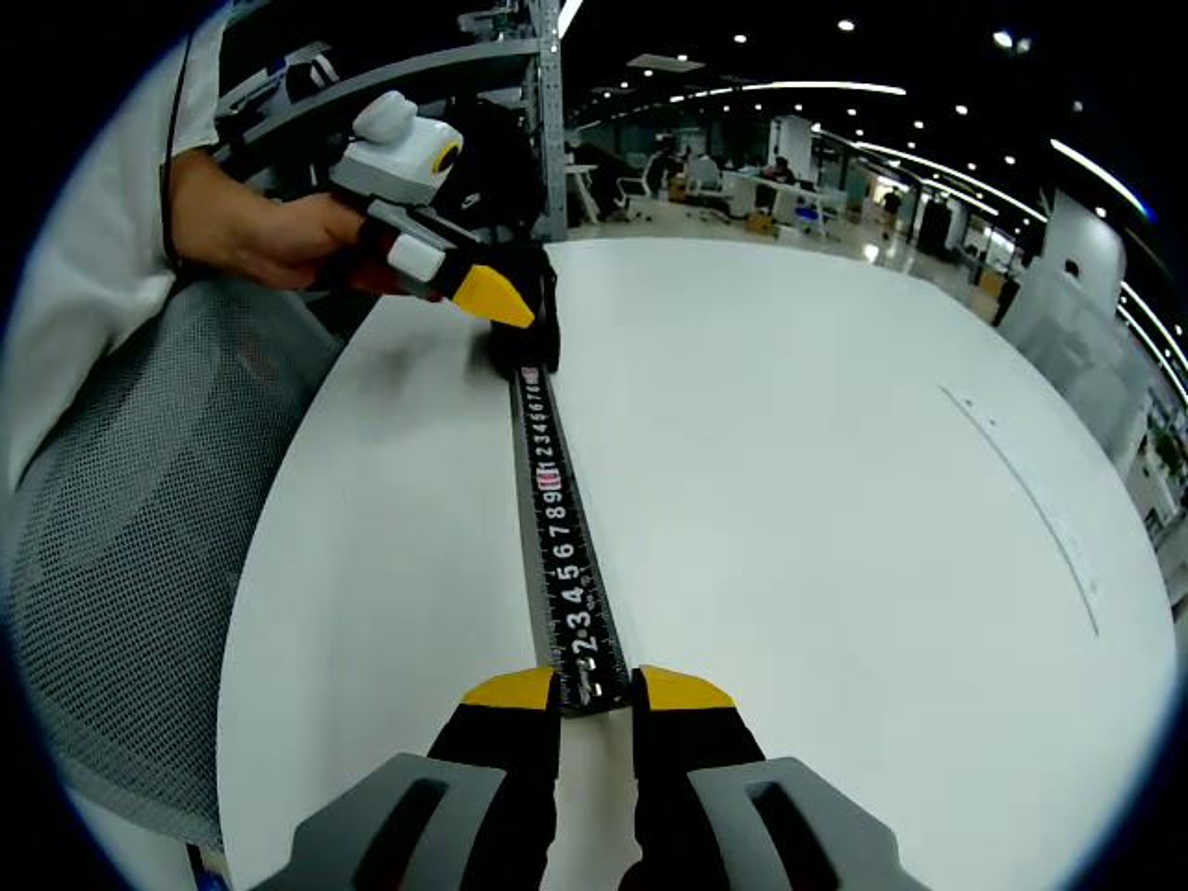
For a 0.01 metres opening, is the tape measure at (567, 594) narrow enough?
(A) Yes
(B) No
(B)
